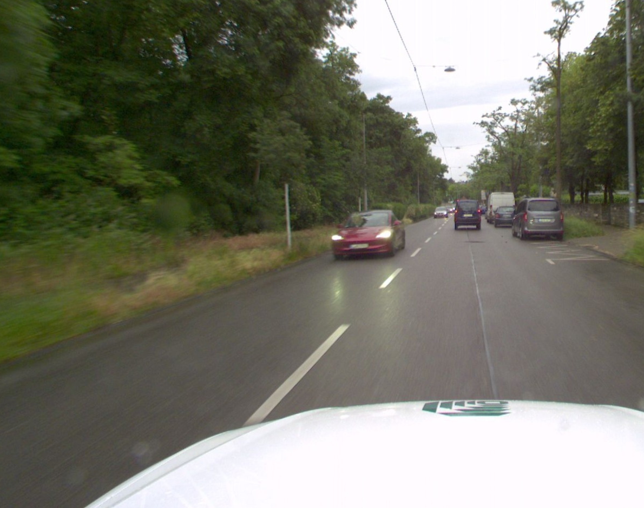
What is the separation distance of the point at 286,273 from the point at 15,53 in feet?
25.1

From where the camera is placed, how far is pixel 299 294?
9855 millimetres

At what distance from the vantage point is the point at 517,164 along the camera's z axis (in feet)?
173

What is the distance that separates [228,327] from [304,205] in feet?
95.0

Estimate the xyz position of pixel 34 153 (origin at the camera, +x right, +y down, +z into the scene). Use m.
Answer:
(-7.79, -2.93, 17.32)

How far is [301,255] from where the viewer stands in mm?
17236

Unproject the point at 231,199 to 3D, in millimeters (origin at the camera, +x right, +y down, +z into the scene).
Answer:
(-4227, -2809, 28788)

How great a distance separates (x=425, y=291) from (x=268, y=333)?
319 cm

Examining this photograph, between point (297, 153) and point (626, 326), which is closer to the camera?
point (626, 326)

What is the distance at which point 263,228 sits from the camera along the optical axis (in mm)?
29662

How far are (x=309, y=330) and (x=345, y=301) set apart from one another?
1992 millimetres

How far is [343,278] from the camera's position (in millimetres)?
11403

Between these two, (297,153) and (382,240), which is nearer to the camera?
(382,240)

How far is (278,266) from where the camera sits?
49.6ft

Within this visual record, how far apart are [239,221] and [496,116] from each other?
120ft

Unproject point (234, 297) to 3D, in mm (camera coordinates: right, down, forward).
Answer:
(-1415, 731, 10159)

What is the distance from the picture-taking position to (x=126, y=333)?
7756 mm

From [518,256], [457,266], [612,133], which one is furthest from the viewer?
[612,133]

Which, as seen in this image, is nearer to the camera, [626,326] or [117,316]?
[626,326]

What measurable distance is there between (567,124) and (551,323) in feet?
89.6

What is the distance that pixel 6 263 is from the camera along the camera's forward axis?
44.1 feet

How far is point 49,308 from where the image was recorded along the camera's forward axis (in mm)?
8043

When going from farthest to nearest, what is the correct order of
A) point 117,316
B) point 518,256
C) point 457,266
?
point 518,256, point 457,266, point 117,316
